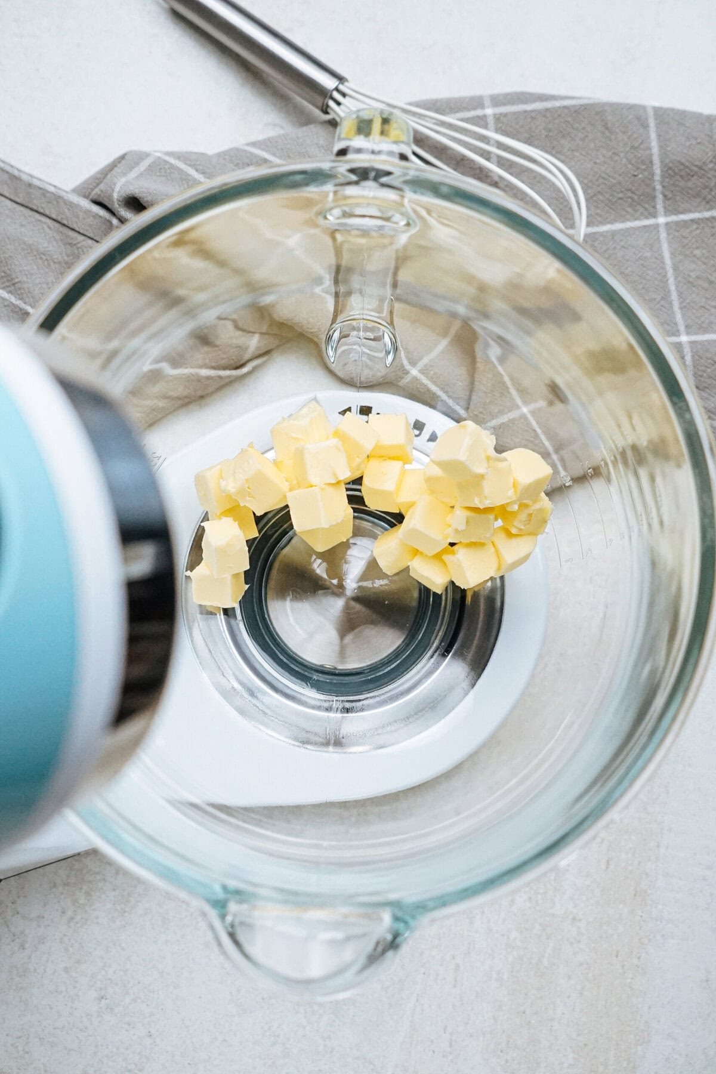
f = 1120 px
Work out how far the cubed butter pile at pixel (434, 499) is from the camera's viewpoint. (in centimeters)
39.7 centimetres
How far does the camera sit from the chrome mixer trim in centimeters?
28.9 centimetres
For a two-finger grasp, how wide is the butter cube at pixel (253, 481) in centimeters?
1.8 centimetres
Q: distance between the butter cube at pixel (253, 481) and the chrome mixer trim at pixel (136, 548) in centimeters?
11.2 centimetres
